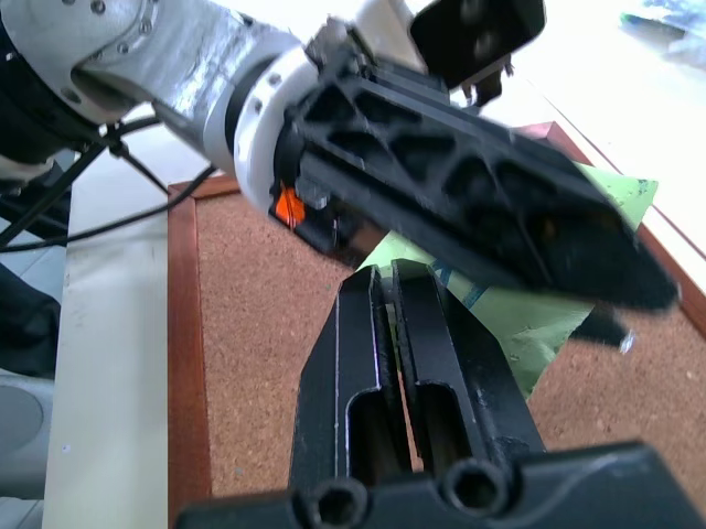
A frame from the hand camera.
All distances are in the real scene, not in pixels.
* **dist pixel (102,27) to pixel (445,326):** 14.4 cm
* **closest between pixel (445,326) and pixel (335,173):** pixel (445,326)
* **pixel (102,27) range from camera:** 13.7 cm
* **closer to viewer pixel (220,473) vs pixel (77,228):** pixel (220,473)
* **pixel (396,266) camera depth:** 8.5 cm
* **pixel (631,184) depth value:** 8.9 cm
* **straight-line distance pixel (220,473) to pixel (396,266):** 17.5 cm
